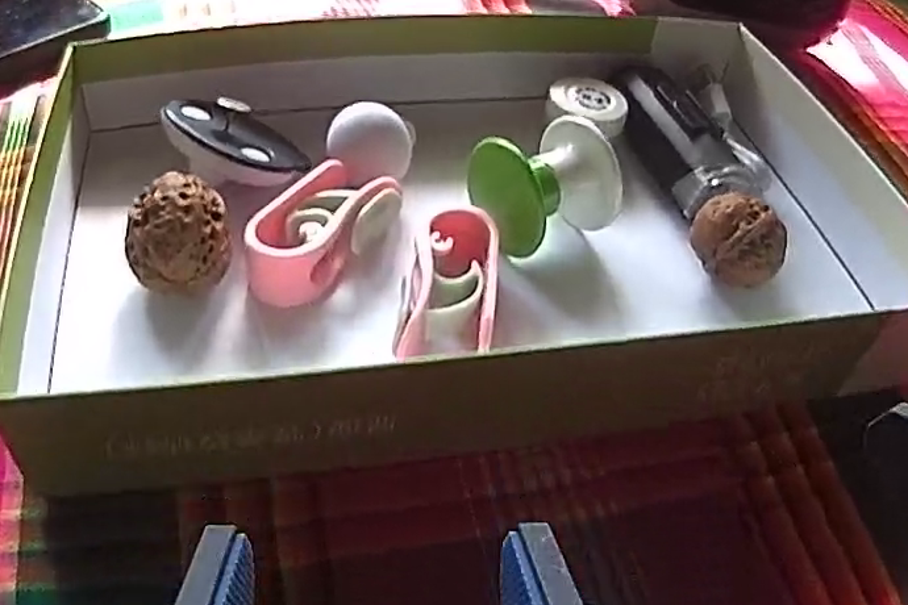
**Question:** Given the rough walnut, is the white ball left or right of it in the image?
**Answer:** Right.

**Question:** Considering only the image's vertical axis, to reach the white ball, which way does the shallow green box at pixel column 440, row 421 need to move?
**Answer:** Up.

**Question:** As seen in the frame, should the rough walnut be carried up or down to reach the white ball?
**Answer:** Up.

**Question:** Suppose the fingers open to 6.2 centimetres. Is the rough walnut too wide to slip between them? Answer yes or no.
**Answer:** No.

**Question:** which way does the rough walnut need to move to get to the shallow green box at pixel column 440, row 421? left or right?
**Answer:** Right.

